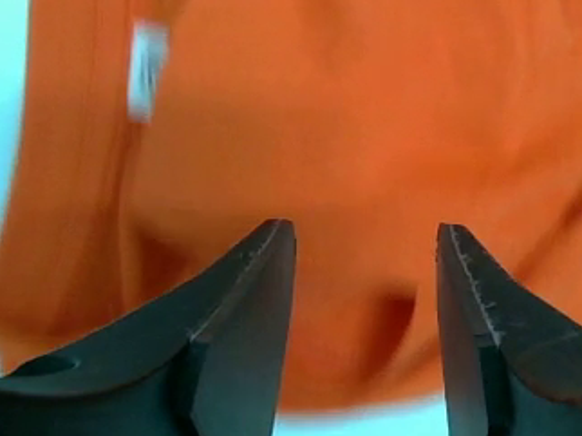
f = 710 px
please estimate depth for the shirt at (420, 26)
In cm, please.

Roughly 23.2 cm

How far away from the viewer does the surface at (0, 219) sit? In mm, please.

Roughly 235 mm

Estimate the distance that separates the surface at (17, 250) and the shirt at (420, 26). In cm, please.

Roughly 14.8 cm

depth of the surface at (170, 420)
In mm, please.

Roughly 74 mm

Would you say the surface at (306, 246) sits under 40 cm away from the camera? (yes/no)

Yes

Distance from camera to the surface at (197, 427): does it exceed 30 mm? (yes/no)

Yes

